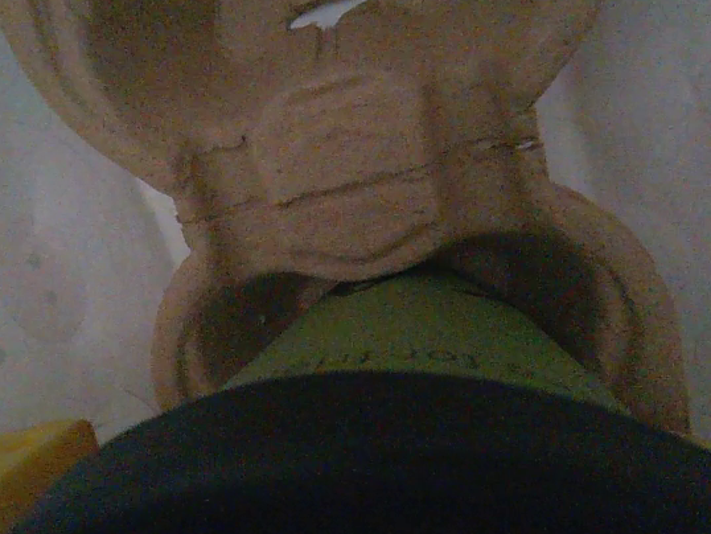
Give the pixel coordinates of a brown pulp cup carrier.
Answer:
(352, 144)

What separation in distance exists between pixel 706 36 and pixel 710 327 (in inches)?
2.67

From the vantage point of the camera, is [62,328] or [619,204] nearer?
[619,204]

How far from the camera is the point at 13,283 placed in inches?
6.01

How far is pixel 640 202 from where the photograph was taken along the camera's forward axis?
123mm

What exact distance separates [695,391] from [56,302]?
7.01 inches

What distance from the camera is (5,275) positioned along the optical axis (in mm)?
152

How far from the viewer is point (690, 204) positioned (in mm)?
122

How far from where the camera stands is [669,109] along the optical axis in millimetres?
118

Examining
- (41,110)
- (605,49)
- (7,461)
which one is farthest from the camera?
(41,110)

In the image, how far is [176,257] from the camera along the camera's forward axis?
14.4 centimetres

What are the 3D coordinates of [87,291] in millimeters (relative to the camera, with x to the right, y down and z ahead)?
(-78, 7, 150)

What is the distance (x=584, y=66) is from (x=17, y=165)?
5.93 inches

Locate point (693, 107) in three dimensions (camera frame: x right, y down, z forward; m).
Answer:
(0.076, -0.036, 0.117)

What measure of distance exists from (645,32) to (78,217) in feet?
0.495

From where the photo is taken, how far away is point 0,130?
142mm

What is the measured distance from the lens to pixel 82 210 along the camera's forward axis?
5.67 inches

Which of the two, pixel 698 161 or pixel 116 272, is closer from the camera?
pixel 698 161
